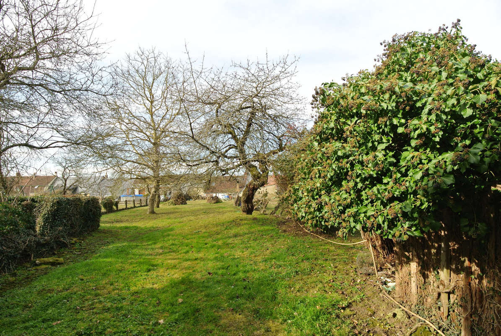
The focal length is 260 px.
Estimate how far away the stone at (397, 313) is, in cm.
388.7
